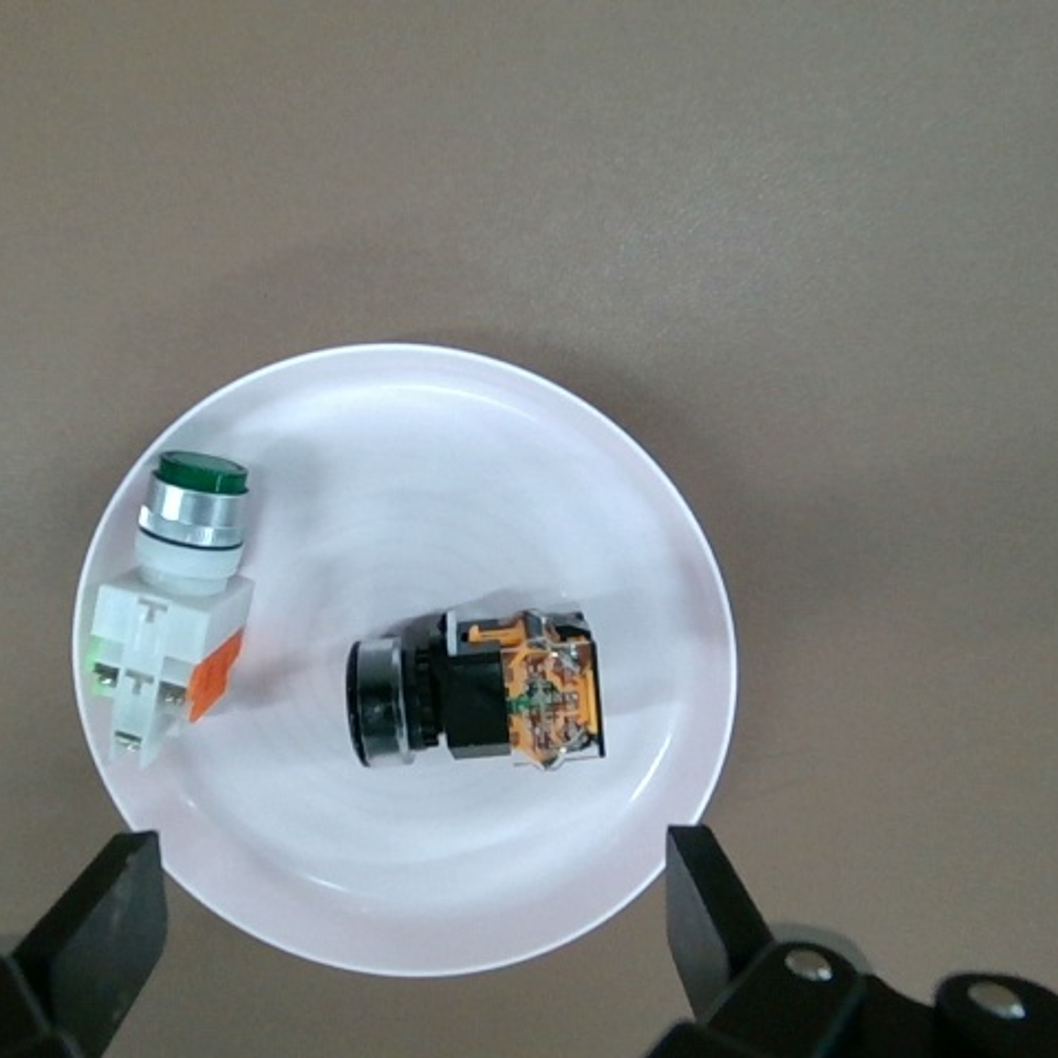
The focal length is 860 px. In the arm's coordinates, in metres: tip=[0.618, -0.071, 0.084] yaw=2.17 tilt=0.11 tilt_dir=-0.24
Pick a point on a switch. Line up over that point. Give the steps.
Switch: at (477, 695)
Spot straight below the gripper: (445, 714)
Gap right in the picture ≈ 0.008 m
Gap up in the picture ≈ 0.005 m
Picture right, in the arm's axes = (cos(yaw), sin(yaw)) = (cos(2.17), sin(2.17)) = (-0.564, 0.826)
Picture up, in the arm's axes = (-sin(yaw), cos(yaw)) = (-0.826, -0.564)
Move = gap right × picture right + gap up × picture up = 0.008 × (-0.564, 0.826) + 0.005 × (-0.826, -0.564) = (-0.009, 0.004) m
Target = tip + move = (0.618, -0.071) + (-0.009, 0.004) = (0.609, -0.067) m
Distance to move = √((-0.009)² + 0.004²) = 0.010 m
Lined up before the move (within 0.02 m)? 0.010 < 0.02, so yes
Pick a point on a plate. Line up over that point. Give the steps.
Plate: at (424, 444)
Spot straight below the gripper: (445, 714)
Gap right in the picture ≈ -0.007 m
Gap up in the picture ≈ 0.069 m
Picture right, in the arm's axes = (cos(yaw), sin(yaw)) = (cos(2.17), sin(2.17)) = (-0.564, 0.826)
Picture up, in the arm's axes = (-sin(yaw), cos(yaw)) = (-0.826, -0.564)
Move = gap right × picture right + gap up × picture up = -0.007 × (-0.564, 0.826) + 0.069 × (-0.826, -0.564) = (-0.053, -0.045) m
Target = tip + move = (0.618, -0.071) + (-0.053, -0.045) = (0.565, -0.116) m
Distance to move = √((-0.053)² + (-0.045)²) = 0.070 m
Lined up before the move (within 0.02 m)? 0.070 ≥ 0.02, so no
